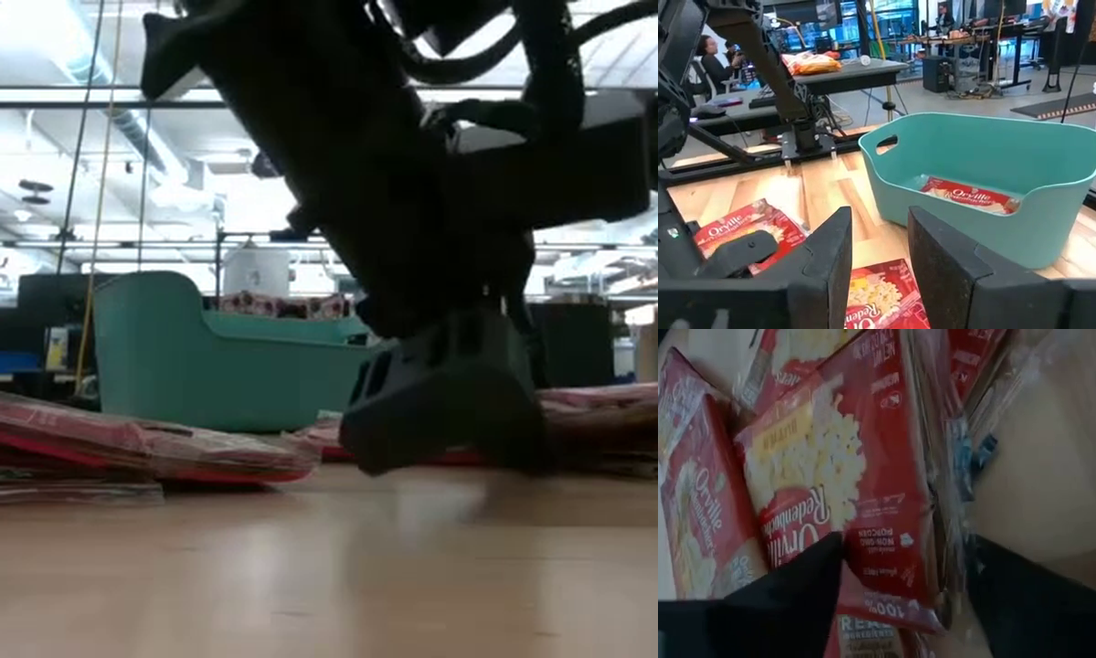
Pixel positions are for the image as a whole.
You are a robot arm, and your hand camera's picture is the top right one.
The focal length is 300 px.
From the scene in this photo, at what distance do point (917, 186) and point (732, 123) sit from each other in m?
0.660

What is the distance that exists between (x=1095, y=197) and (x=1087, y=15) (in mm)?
4756

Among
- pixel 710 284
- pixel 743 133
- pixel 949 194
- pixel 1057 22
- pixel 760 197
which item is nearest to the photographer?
pixel 710 284

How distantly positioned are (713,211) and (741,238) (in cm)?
35.9

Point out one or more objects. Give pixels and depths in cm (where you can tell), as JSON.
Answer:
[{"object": "person", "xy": [712, 55]}, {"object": "basket", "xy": [1021, 229], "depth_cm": 29.6}, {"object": "bag", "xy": [967, 195], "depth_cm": 44.4}]

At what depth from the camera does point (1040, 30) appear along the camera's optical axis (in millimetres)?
4077

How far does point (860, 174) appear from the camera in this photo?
1.957ft

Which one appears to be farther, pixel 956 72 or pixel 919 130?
pixel 956 72

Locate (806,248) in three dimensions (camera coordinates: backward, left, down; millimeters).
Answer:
(-71, 17, 20)

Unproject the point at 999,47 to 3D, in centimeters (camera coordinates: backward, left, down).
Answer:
(-405.1, -162.4, -154.8)

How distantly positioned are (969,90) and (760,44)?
4.148m

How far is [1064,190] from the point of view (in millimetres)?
267

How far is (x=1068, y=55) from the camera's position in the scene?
4253 millimetres

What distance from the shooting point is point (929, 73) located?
4.645 meters

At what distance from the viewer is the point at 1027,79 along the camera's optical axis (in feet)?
14.520

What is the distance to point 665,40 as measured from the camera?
0.279 meters

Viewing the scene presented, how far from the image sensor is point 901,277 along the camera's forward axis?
1.097 ft
